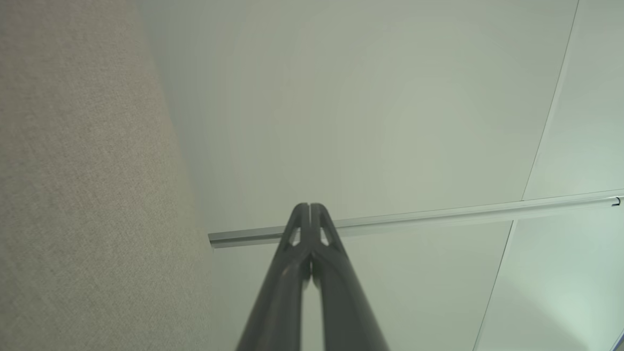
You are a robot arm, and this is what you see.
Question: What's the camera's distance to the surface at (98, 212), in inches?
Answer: approx. 7.7 in

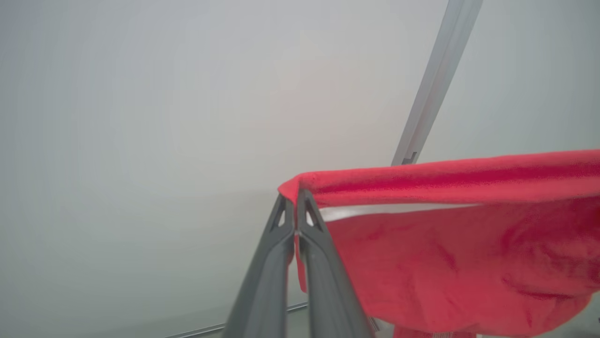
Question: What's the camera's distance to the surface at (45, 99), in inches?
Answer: approx. 7.8 in

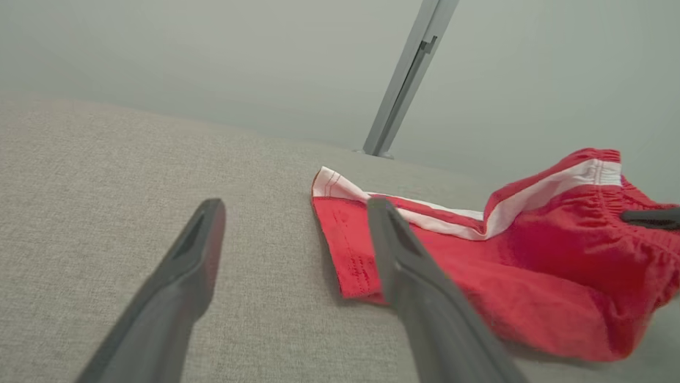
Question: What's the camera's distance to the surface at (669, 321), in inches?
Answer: approx. 14.8 in

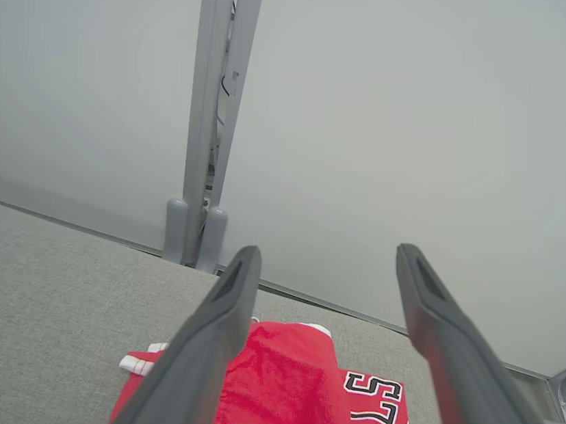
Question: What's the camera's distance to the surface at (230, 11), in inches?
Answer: approx. 18.1 in

